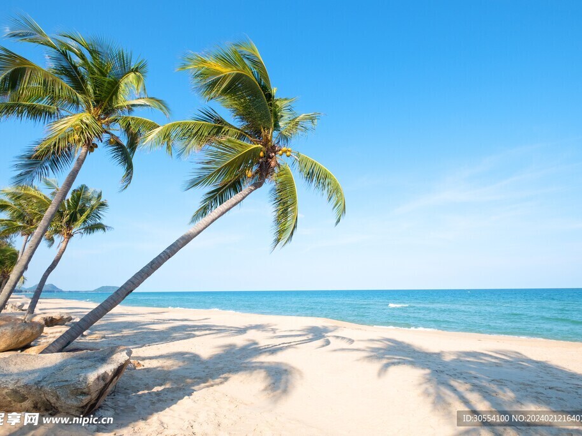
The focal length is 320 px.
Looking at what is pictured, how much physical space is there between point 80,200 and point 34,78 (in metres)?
8.97

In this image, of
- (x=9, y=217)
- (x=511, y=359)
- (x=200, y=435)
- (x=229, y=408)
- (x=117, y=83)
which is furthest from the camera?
(x=9, y=217)

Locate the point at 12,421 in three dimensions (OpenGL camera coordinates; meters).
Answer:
(-3.01, -2.21, -3.62)

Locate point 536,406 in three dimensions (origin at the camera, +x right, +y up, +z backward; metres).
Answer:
(4.05, -3.11, -5.09)

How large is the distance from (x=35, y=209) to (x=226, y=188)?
12.2m

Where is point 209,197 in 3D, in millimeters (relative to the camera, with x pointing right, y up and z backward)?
(-2121, 537, -8491)

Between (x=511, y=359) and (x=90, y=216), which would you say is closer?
(x=511, y=359)

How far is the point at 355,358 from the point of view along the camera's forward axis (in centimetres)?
815

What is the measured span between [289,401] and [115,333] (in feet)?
27.3

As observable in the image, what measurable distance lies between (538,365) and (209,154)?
9.84 metres

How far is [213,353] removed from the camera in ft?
28.0

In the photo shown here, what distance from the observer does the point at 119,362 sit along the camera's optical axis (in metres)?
4.48

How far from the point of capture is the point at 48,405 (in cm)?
392

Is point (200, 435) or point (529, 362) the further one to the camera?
point (529, 362)

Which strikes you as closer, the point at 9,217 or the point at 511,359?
the point at 511,359

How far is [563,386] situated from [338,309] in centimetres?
3403

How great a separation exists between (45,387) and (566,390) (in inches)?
337

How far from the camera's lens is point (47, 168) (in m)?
8.79

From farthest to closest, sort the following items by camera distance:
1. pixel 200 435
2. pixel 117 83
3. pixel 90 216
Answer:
pixel 90 216, pixel 117 83, pixel 200 435

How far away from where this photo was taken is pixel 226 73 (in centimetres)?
605

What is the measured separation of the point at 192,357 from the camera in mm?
8104

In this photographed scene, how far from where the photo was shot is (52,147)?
24.6 ft

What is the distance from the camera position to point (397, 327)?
19.8m
